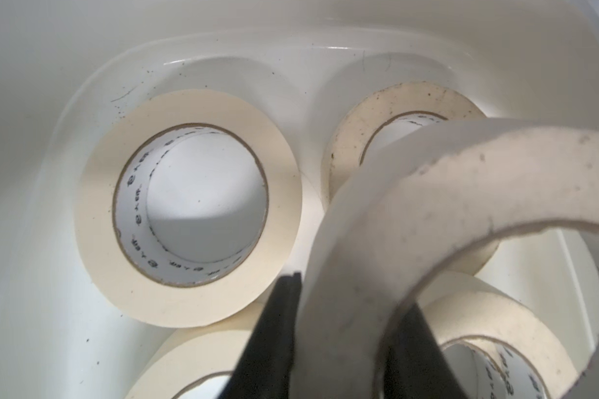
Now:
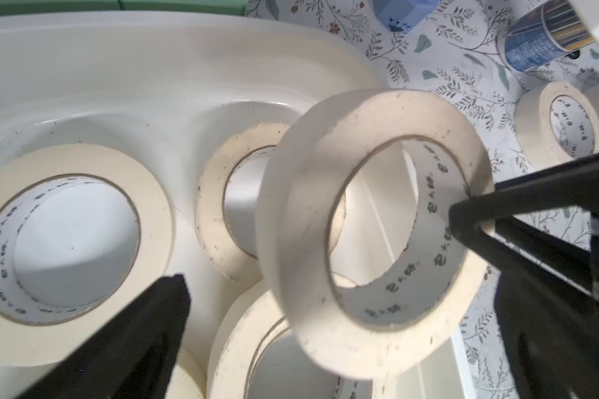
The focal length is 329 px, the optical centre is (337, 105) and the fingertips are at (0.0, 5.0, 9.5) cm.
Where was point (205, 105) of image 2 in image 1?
[339, 53]
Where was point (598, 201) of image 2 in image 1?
out of view
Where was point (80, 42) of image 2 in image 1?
out of view
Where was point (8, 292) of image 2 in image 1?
[142, 241]
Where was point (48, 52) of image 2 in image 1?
out of view
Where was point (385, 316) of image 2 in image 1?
out of view
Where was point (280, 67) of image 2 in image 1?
[442, 9]
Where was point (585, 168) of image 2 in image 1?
out of view
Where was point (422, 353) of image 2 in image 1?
out of view
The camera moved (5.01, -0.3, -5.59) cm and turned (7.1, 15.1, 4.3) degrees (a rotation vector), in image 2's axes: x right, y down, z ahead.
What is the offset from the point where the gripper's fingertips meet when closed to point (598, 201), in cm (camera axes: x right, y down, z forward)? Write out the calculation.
In image 1: out of view, so can't triangulate
Depth by eye ≈ 11.0 cm
Right of the camera ≈ 8.7 cm
Down from the camera ≈ 3.0 cm
From the fingertips = (right, down, depth) - fingertips = (8.7, 3.0, 11.0) - (0.0, 5.0, 9.5) = (8.7, -2.0, 1.5) cm
Would the fingertips close on that exact spot? no
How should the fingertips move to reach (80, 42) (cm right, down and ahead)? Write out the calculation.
In image 1: out of view, so can't triangulate
Depth by eye ≈ 20.1 cm
Right of the camera ≈ -15.7 cm
Down from the camera ≈ -3.6 cm
From the fingertips = (right, down, depth) - fingertips = (-15.7, -3.6, 20.1) - (0.0, 5.0, 9.5) = (-15.7, -8.6, 10.6) cm
Would the fingertips close on that exact spot? no
